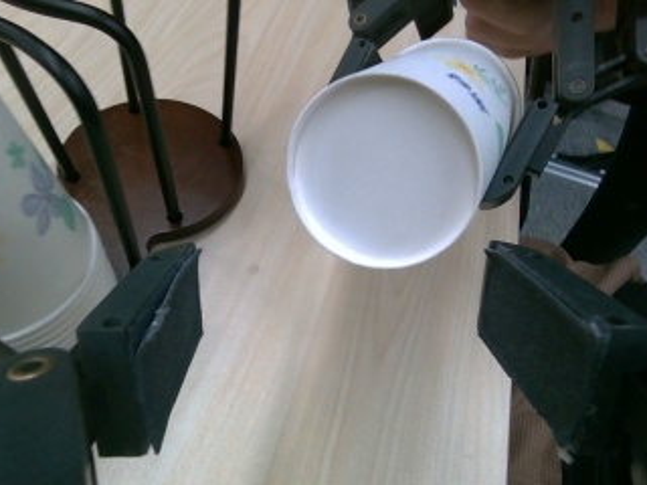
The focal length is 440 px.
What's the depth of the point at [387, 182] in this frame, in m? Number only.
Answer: 0.12
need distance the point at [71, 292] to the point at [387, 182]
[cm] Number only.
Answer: 12
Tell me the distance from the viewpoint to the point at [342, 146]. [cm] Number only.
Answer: 12
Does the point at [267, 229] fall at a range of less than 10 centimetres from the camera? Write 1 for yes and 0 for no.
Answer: 0
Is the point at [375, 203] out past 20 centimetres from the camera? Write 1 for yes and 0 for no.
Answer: 0
